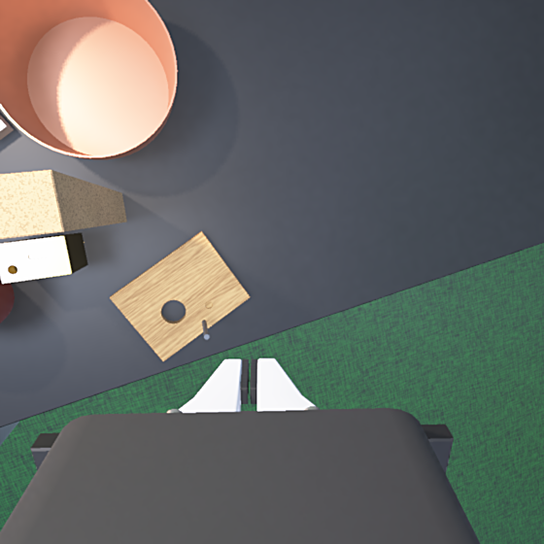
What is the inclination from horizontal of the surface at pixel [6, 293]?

84 degrees.

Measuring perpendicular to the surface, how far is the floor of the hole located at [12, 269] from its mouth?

16 millimetres.

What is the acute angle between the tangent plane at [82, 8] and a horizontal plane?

80 degrees.

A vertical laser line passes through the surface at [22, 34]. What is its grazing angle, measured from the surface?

9 degrees.

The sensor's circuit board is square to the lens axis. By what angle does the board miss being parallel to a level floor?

15 degrees.

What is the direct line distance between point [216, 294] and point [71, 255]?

167 millimetres.

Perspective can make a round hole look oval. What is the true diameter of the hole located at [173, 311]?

30 millimetres.

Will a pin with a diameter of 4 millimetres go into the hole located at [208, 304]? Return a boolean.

True

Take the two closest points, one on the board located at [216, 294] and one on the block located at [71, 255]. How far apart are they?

44 millimetres.

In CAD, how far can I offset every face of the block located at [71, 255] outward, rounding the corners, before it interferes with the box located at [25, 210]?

6 millimetres.

